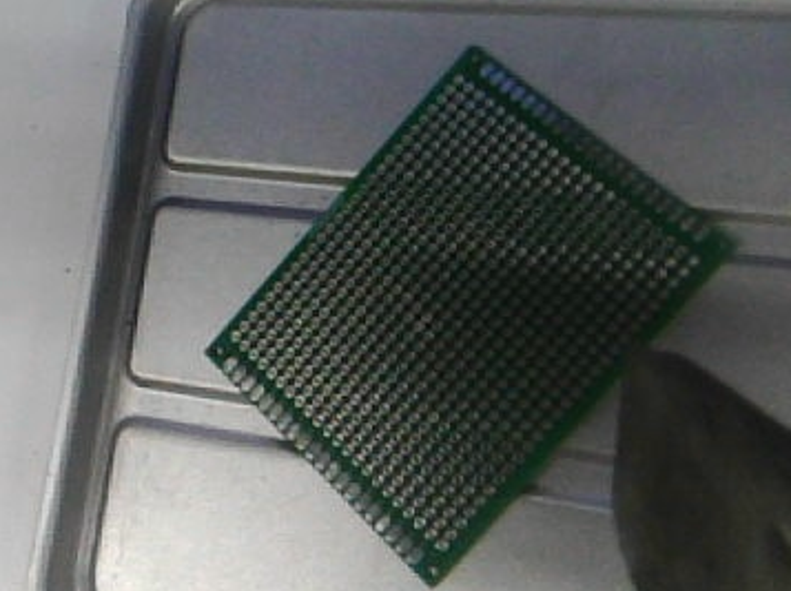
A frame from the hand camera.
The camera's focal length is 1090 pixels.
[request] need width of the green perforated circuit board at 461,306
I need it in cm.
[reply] About 8.0 centimetres.
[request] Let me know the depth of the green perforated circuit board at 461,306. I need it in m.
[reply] About 0.203 metres.
